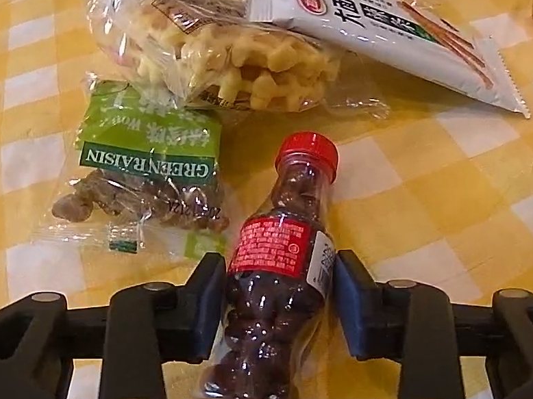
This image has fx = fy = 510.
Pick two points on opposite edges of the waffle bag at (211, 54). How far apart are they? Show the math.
Real span ≈ 10.3 cm
Edges: (89, 11), (326, 96)
Span in pixels = √((326 − 89)² + (96 − 11)²) = 252 px
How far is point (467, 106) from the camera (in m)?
0.22
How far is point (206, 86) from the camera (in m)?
0.17
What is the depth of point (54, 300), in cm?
9.1
